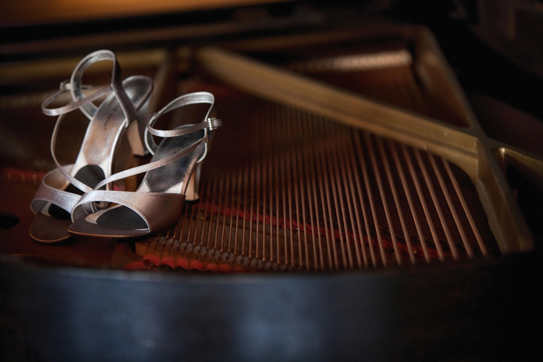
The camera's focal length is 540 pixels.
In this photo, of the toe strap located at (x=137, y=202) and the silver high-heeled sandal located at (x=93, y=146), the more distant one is the silver high-heeled sandal.
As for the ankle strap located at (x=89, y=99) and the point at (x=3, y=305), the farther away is the ankle strap located at (x=89, y=99).
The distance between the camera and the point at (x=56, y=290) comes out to 34.7 cm.
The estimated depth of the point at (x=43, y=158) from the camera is 56.2 cm.
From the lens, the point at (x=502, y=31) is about 60.4 cm away.
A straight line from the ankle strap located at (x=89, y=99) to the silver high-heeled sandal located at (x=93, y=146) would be 5.0 cm long.
